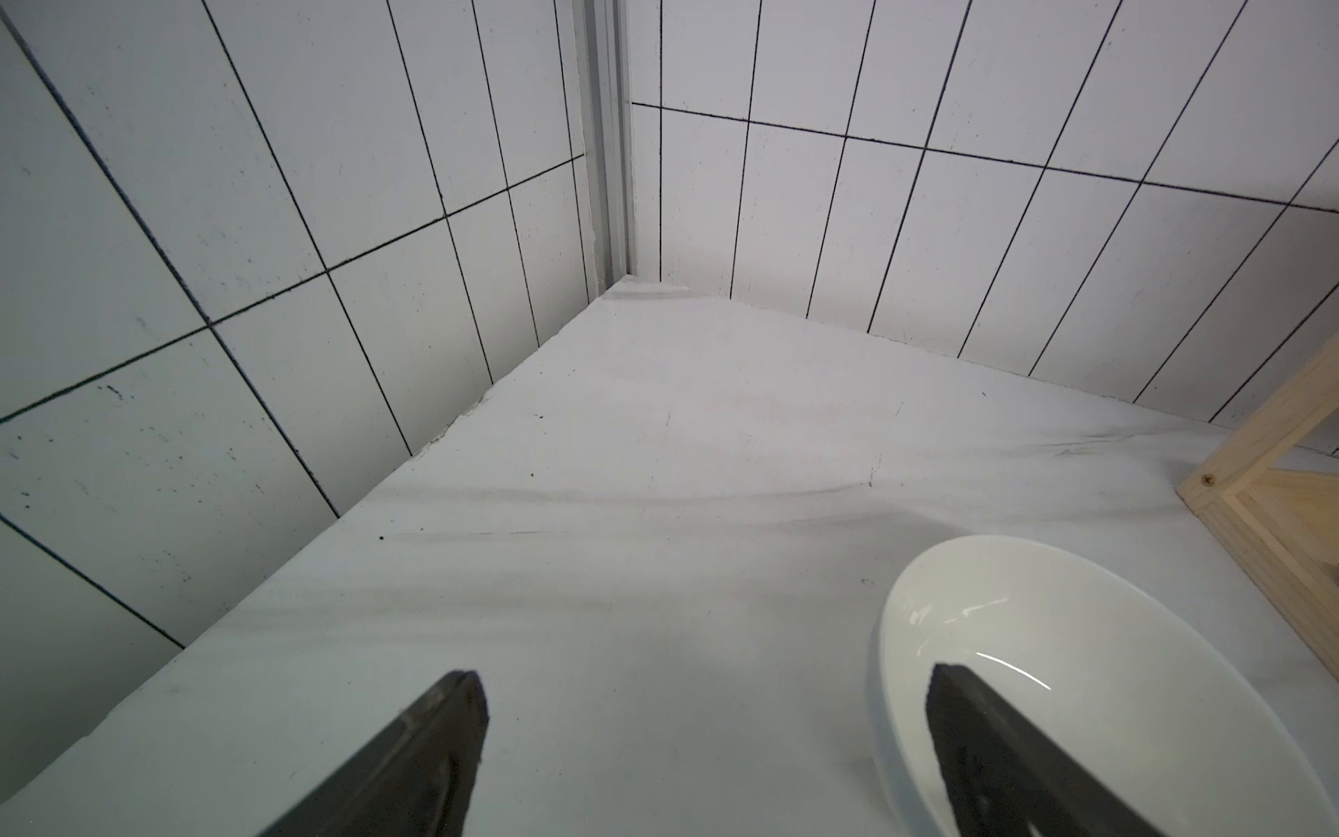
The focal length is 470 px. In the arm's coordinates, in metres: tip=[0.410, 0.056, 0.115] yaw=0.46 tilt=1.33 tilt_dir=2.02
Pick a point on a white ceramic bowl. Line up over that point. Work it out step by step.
White ceramic bowl: pixel (1109, 672)
Where the gripper would land: (670, 818)
Error right in the picture ≈ 0.152 m
Error up in the picture ≈ 0.033 m
Picture right, in the arm's axes = (cos(yaw), sin(yaw)) = (cos(0.46), sin(0.46)) = (0.896, 0.444)
Picture up, in the arm's axes = (-sin(yaw), cos(yaw)) = (-0.444, 0.896)
Move = error right · picture right + error up · picture up = 0.152 · (0.896, 0.444) + 0.033 · (-0.444, 0.896) = (0.122, 0.097) m
New position = tip + move = (0.410, 0.056) + (0.122, 0.097) = (0.532, 0.153) m
Distance to move = √(0.122² + 0.097²) = 0.156 m
Lined up before the move (within 0.02 m)? 0.156 ≥ 0.02, so no
